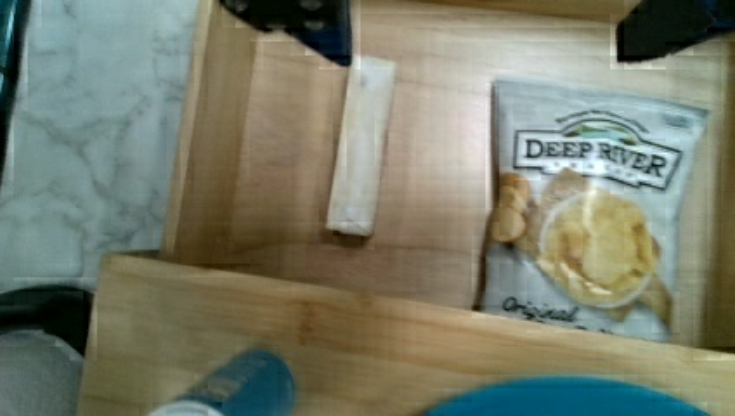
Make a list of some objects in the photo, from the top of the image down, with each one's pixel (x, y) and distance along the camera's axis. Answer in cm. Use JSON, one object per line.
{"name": "white rectangular stick", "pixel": [371, 80], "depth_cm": 35.4}
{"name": "black plastic object", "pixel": [9, 85], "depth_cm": 43.7}
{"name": "chip bag", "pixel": [591, 184], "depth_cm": 33.2}
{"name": "black plastic object", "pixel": [65, 312], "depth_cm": 40.3}
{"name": "wooden drawer box", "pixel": [385, 323], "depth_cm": 27.4}
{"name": "blue can", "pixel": [253, 383], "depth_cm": 23.8}

